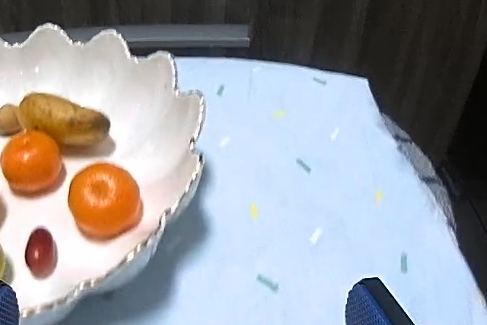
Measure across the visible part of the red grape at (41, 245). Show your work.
Actual size ≈ 3.3 cm
Opposite edges: (41, 227), (41, 279)
Size in pixels = 279 - 227 = 52 px
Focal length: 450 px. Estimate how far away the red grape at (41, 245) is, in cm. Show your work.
Depth = focal length × actual size / size in pixels = 450 × 3.3 / 52 = 28.6 cm
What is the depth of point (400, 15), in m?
0.626
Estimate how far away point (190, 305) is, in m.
0.263
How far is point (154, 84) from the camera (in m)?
0.346
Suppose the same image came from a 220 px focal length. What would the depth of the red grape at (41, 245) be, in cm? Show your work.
Depth = focal length × actual size / size in pixels = 220 × 3.3 / 52 = 14.0 cm
